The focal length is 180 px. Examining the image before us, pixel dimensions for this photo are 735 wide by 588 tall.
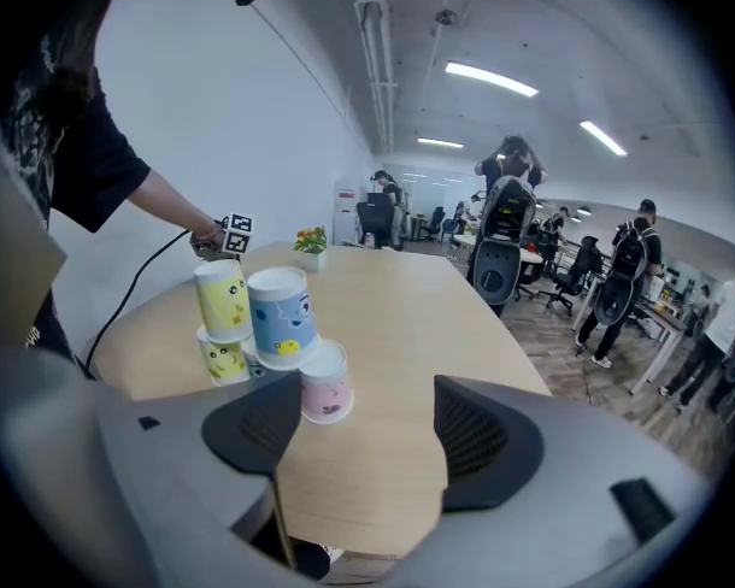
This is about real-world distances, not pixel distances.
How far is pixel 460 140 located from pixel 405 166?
1.760m

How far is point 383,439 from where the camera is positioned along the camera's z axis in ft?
0.586

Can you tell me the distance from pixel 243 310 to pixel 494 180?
143.3 centimetres

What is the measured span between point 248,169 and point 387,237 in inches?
64.70

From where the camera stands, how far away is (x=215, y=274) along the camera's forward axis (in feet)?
0.499

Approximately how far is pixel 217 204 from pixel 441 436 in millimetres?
983

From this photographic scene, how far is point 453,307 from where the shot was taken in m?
0.460

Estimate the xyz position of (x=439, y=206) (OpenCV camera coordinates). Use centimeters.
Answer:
(209.7, -252.9, 474.3)

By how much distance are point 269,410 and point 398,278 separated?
0.572m

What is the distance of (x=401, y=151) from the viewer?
4235 mm

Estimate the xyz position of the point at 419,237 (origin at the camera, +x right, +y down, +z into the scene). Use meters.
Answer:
(1.533, -1.628, 5.028)

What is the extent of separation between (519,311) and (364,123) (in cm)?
462.4

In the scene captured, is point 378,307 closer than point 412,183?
Yes

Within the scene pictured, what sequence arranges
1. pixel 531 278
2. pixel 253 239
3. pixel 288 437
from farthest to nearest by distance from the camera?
pixel 531 278, pixel 253 239, pixel 288 437

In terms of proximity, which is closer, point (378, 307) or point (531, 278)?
point (378, 307)

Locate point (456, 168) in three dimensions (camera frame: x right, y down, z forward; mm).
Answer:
(2524, -3537, 4170)

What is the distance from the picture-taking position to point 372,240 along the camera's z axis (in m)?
2.110

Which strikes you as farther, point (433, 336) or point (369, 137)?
point (369, 137)

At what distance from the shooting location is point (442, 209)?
15.112 ft

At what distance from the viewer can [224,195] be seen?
625 mm

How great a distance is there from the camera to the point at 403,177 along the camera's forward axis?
4.584 m

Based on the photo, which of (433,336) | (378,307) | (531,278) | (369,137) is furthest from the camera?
(369,137)

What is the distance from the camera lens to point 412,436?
182 millimetres
